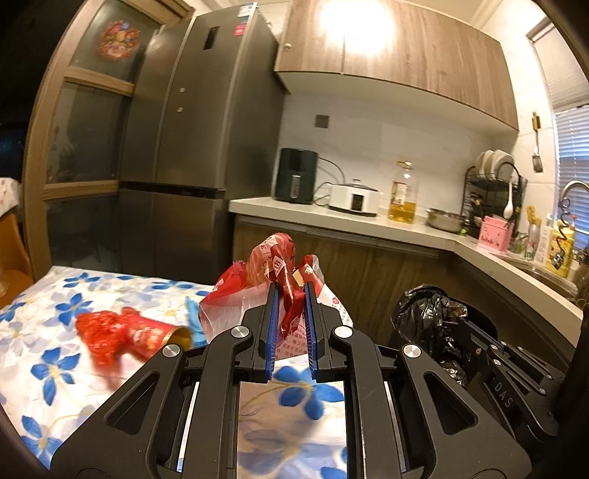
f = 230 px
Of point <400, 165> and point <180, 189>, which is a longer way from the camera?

point <400, 165>

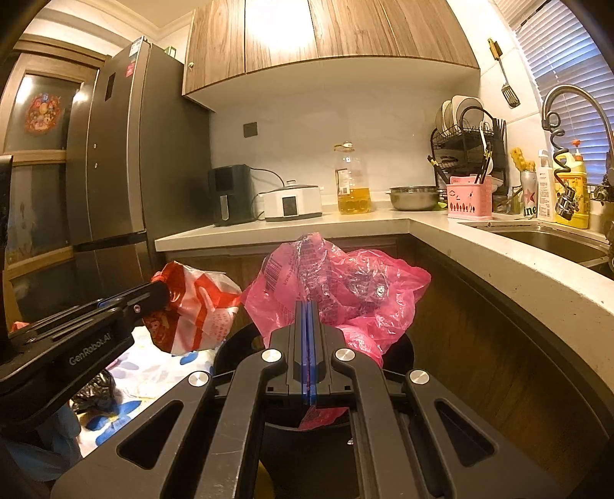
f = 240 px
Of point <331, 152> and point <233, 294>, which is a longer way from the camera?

point <331, 152>

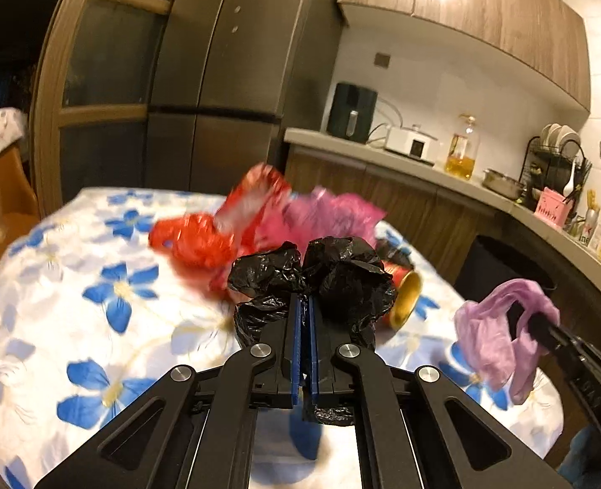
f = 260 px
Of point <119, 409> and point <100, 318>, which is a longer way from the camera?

point <100, 318>

